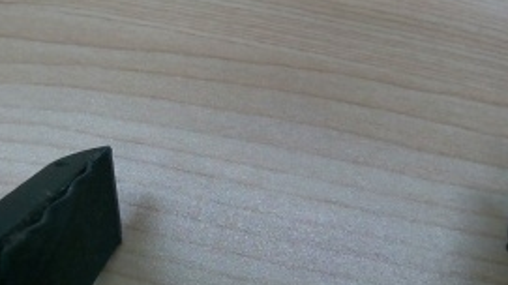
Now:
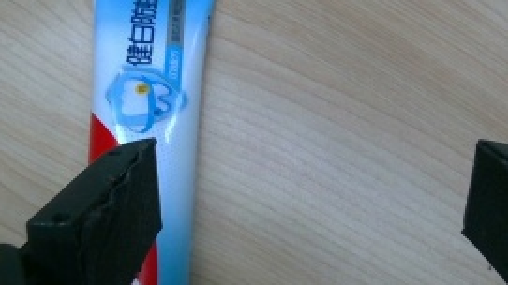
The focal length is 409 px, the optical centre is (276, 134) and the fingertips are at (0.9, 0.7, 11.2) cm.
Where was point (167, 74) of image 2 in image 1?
out of view
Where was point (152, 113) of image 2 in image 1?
out of view
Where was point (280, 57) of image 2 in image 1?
[61, 33]
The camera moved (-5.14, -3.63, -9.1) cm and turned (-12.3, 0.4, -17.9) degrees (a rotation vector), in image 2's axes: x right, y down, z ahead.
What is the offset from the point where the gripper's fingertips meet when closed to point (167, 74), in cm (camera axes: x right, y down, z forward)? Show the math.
In image 1: out of view, so can't triangulate
Depth by eye ~ 17.2 cm
Right of the camera = (x - centre x) * depth / focal length = (167 - 276) * 17.2 / 409 = -4.6 cm
Down from the camera = (y - centre y) * depth / focal length = (74 - 134) * 17.2 / 409 = -2.5 cm
Offset = (right, down, depth) - fingertips = (-4.6, -2.5, 17.2) - (0.9, 0.7, 11.2) = (-5.5, -3.2, 6.0) cm
Between the fingers? no
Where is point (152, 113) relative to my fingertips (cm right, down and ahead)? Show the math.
In image 1: out of view, so can't triangulate
Depth by eye ~ 16.3 cm
Right of the camera = (x - centre x) * depth / focal length = (152 - 276) * 16.3 / 409 = -4.9 cm
Down from the camera = (y - centre y) * depth / focal length = (113 - 134) * 16.3 / 409 = -0.8 cm
Offset = (right, down, depth) - fingertips = (-4.9, -0.8, 16.3) - (0.9, 0.7, 11.2) = (-5.8, -1.5, 5.1) cm
Between the fingers? no
